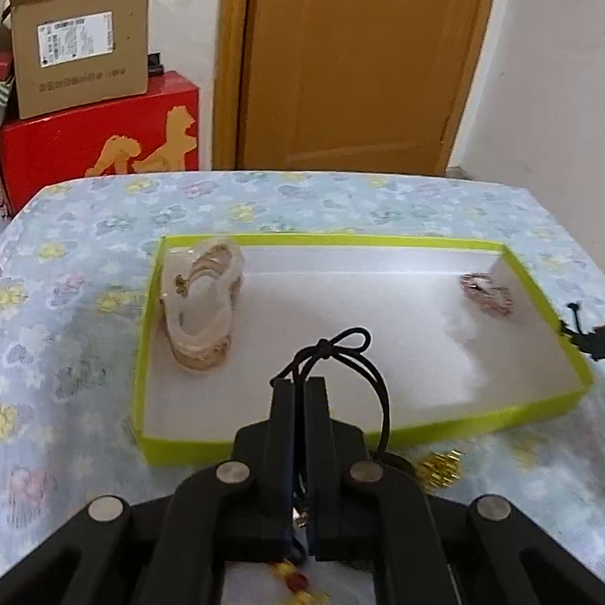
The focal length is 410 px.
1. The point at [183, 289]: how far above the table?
3.4cm.
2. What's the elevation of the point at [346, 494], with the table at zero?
12.3cm.
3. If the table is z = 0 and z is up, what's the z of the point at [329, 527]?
12.6cm.
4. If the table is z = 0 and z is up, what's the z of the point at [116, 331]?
0.0cm.
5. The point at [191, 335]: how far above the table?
3.1cm.
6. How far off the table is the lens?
20.1cm.
